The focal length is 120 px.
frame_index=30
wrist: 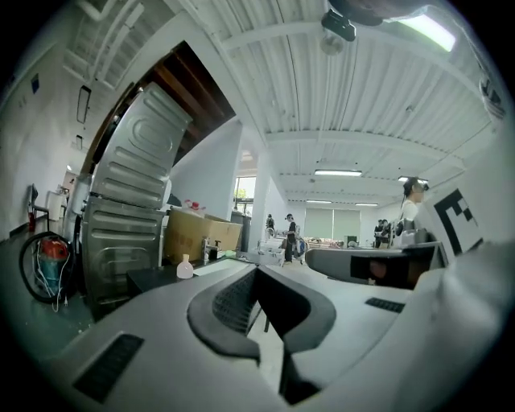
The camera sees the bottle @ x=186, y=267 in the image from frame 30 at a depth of 1.6 ft.
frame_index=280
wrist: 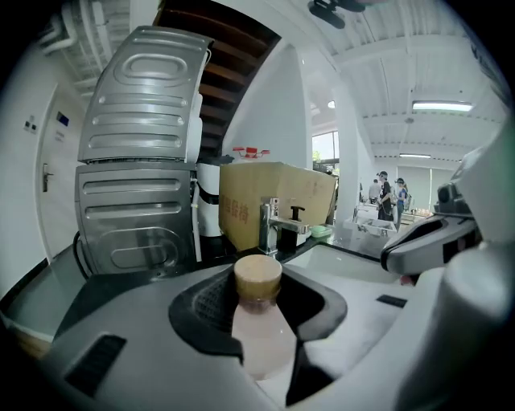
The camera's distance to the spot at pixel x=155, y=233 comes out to 1.3 ft.
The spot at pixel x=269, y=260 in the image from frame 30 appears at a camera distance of 3.3 ft.
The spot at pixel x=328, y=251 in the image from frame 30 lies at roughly 0.4 ft from the camera.
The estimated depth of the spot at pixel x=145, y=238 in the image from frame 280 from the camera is 1.2 ft.
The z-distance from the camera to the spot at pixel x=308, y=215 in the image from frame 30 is 17.2 ft.
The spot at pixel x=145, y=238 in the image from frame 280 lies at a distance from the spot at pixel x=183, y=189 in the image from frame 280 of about 0.8 ft.
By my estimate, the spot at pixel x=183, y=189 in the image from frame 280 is 1.5 ft from the camera.
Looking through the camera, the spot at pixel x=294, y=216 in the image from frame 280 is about 1.4 ft away.
